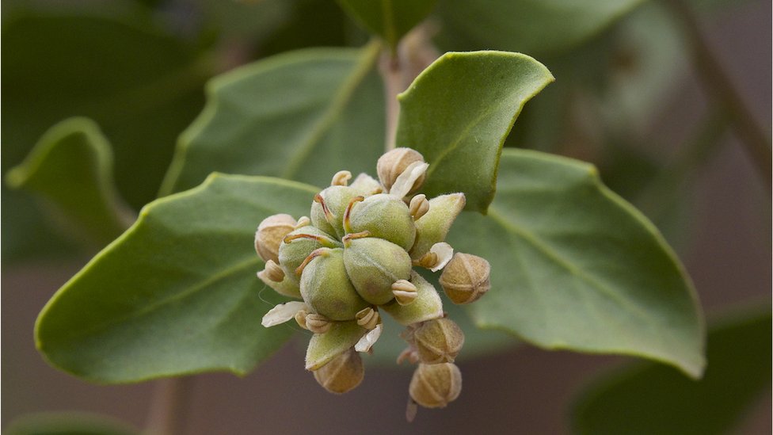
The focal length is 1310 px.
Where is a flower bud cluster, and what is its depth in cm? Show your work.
Location: (374, 276)
Endpoints: (333, 177), (428, 407)
Apparent size = √((428 − 333)² + (407 − 177)²) = 249 px
Actual size ≈ 1.7 cm
Depth = focal length × actual size ÷ apparent size = 1310 × 1.7 ÷ 249 = 8.9 cm
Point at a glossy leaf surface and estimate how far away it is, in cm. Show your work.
Location: (173, 288)
Endpoints: (59, 367), (316, 191)
Apparent size = √((316 − 59)² + (367 − 191)²) = 311 px
Actual size ≈ 2.4 cm
Depth = focal length × actual size ÷ apparent size = 1310 × 2.4 ÷ 311 = 10.1 cm
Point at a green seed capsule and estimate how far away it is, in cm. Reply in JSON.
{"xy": [329, 286], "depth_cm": 8.5}
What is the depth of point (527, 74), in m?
0.087
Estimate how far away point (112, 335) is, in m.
0.099
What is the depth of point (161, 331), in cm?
10.0
